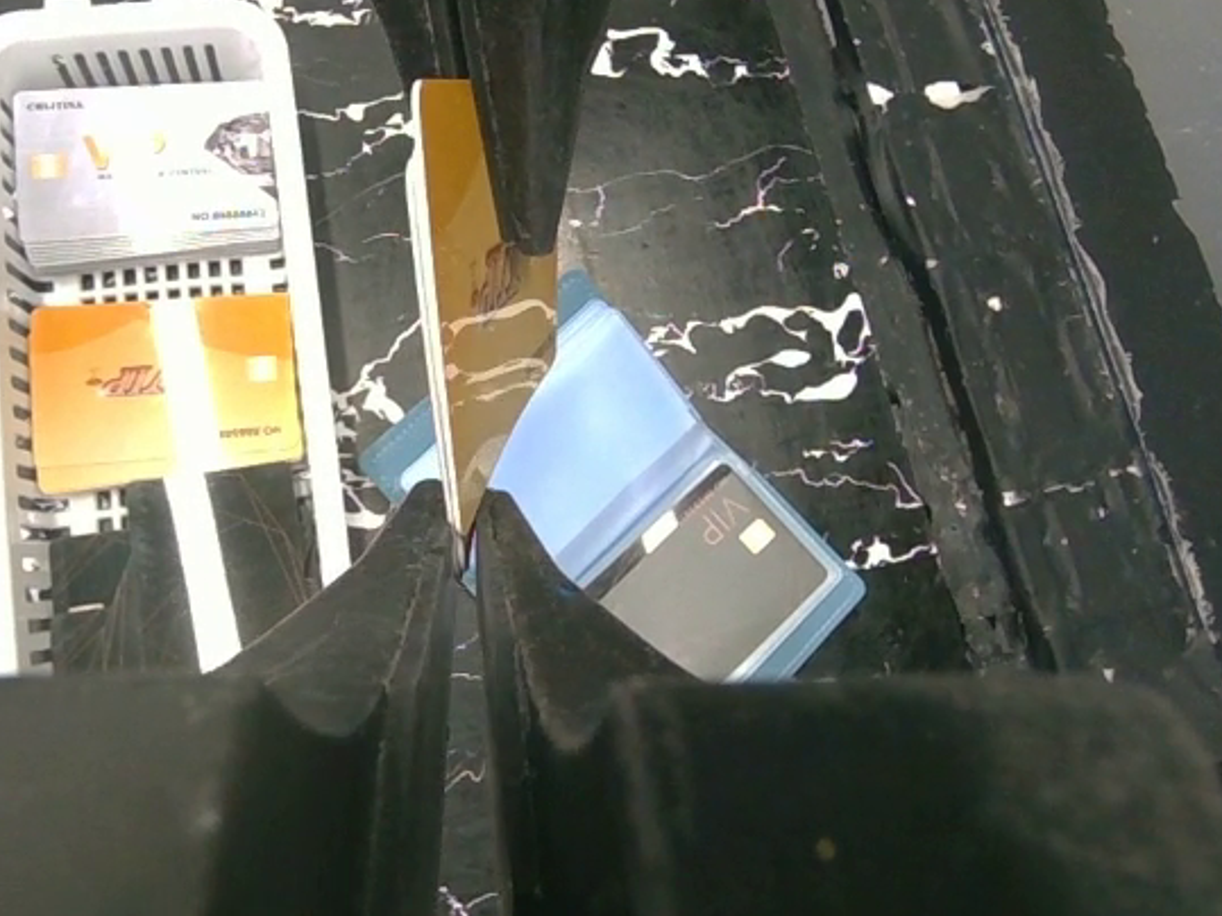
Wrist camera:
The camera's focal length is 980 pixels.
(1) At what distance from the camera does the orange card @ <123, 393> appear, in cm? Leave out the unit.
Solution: 32.4
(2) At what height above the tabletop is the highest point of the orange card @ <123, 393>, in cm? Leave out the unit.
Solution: 1.9
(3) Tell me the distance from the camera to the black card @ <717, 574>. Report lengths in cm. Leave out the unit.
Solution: 34.0
